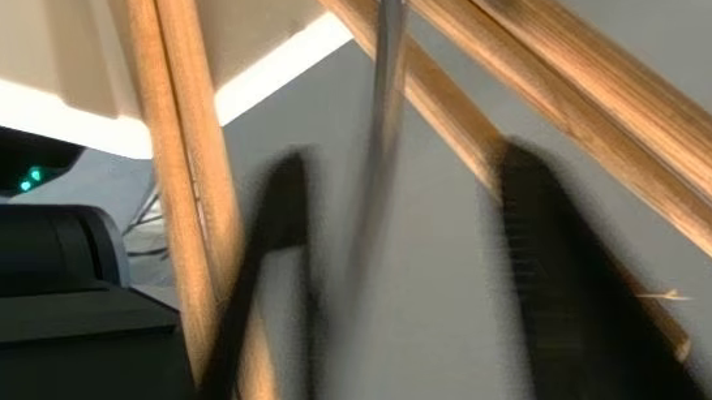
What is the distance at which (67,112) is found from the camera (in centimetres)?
15.7

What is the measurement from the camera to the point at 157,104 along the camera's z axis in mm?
164

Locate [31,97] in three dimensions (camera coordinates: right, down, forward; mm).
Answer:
(-58, -18, 150)

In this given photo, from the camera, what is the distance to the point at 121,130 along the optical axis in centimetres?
16.9

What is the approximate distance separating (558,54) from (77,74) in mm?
88

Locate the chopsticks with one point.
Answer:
(537, 89)

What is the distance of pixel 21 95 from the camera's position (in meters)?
0.15

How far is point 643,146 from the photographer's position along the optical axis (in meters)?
0.13

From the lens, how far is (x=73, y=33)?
0.16 metres

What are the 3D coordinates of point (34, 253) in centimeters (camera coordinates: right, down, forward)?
(-20.6, 3.5, 53.6)

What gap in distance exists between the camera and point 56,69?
0.510 ft

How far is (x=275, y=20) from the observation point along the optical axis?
162 millimetres

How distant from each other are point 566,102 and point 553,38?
0.01 m
